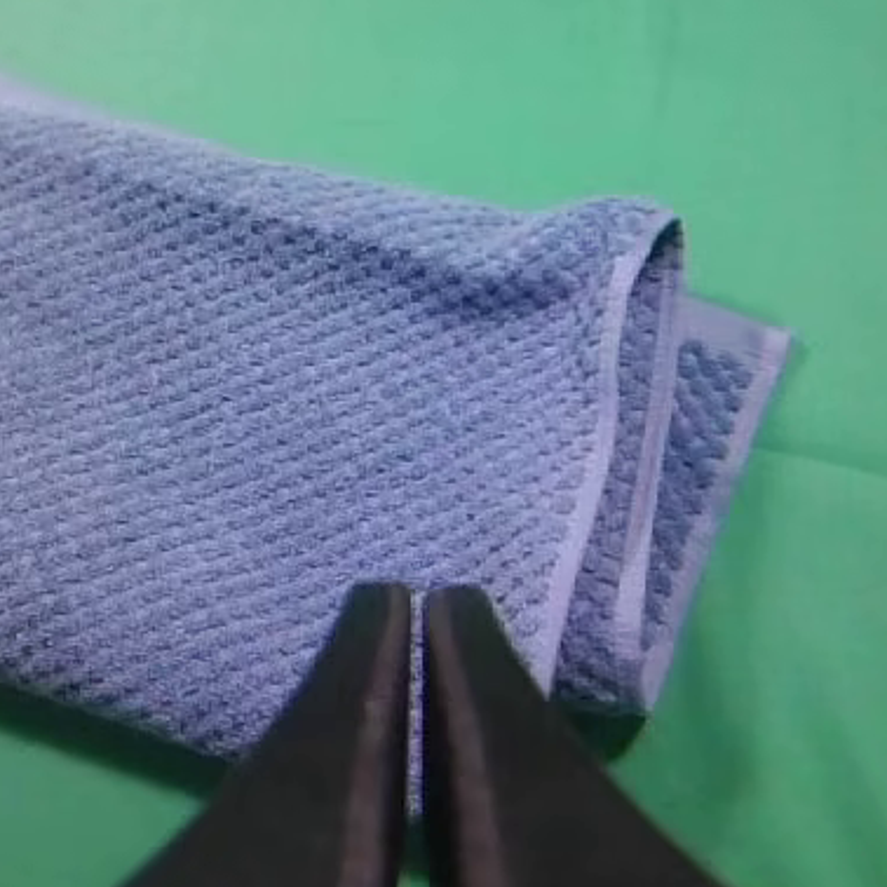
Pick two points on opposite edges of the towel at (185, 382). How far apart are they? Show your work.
Actual span ~ 19.9 cm
Opposite edges: (110, 717), (237, 156)
Span in the image = sqrt((237 - 110)**2 + (717 - 156)**2) = 575 px
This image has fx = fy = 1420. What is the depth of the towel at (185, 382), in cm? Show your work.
Distance = focal length * actual span / span in the image = 1420 * 19.9 / 575 = 49.1 cm
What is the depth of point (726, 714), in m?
0.436
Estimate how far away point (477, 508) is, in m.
0.438
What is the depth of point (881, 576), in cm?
44.9
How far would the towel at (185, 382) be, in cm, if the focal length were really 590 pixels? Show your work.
Distance = focal length * actual span / span in the image = 590 * 19.9 / 575 = 20.4 cm
